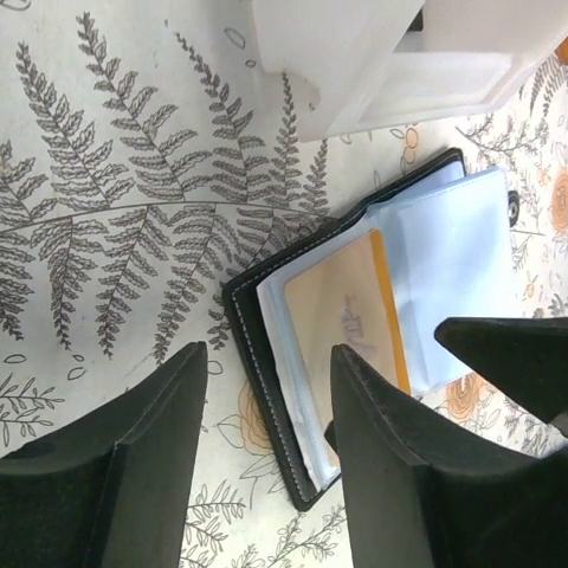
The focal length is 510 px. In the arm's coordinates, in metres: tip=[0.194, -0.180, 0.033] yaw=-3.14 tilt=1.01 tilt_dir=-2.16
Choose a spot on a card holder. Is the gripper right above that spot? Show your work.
Card holder: at (241, 302)
Where the gripper would land: (213, 339)
Gap right in the picture ≈ 0.008 m
Gap up in the picture ≈ 0.012 m
Picture right, in the arm's axes = (cos(yaw), sin(yaw)) = (cos(-3.14), sin(-3.14)) = (-1.000, -0.002)
Picture up, in the arm's axes = (-sin(yaw), cos(yaw)) = (0.002, -1.000)
Move = gap right * picture right + gap up * picture up = 0.008 * (-1.000, -0.002) + 0.012 * (0.002, -1.000) = (-0.008, -0.012) m
Goal = tip + move = (0.194, -0.180) + (-0.008, -0.012) = (0.186, -0.192) m
Distance to move = sqrt((-0.008)^2 + (-0.012)^2) = 0.014 m
Lined up (within 0.02 m)? 0.014 < 0.02, so yes
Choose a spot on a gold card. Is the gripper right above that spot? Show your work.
Gold card: at (339, 296)
Where the gripper would land: (213, 339)
Gap right in the picture ≈ 0.048 m
Gap up in the picture ≈ 0.012 m
Picture right, in the arm's axes = (cos(yaw), sin(yaw)) = (cos(-3.14), sin(-3.14)) = (-1.000, -0.002)
Picture up, in the arm's axes = (-sin(yaw), cos(yaw)) = (0.002, -1.000)
Move = gap right * picture right + gap up * picture up = 0.048 * (-1.000, -0.002) + 0.012 * (0.002, -1.000) = (-0.048, -0.012) m
Goal = tip + move = (0.194, -0.180) + (-0.048, -0.012) = (0.146, -0.192) m
Distance to move = sqrt((-0.048)^2 + (-0.012)^2) = 0.049 m
Lined up (within 0.02 m)? 0.049 >= 0.02, so no
